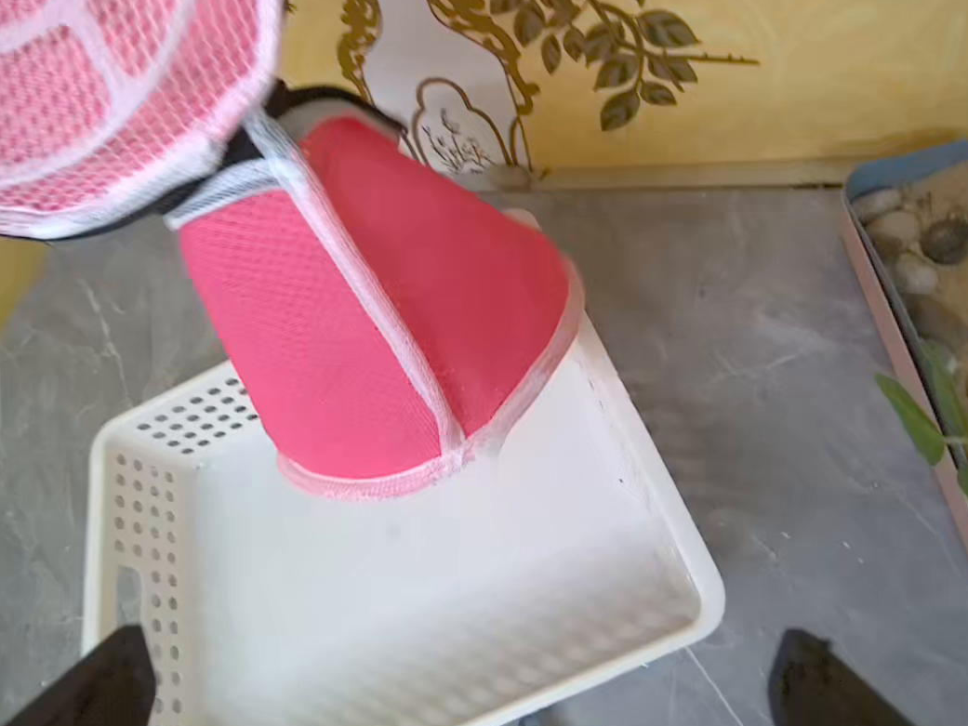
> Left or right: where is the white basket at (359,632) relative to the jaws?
left
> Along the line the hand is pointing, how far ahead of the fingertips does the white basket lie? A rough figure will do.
roughly 0.20 m
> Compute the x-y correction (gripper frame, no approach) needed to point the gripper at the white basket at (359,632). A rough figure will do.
left: 0.06 m, then down: 0.26 m
